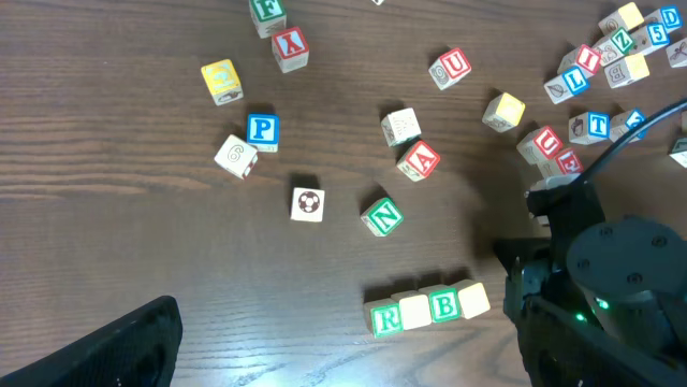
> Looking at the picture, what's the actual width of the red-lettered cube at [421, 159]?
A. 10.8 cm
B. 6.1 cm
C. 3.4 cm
C
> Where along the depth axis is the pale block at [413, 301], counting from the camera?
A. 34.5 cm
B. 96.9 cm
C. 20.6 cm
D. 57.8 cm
A
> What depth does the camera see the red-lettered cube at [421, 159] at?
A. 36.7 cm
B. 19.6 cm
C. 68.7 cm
A
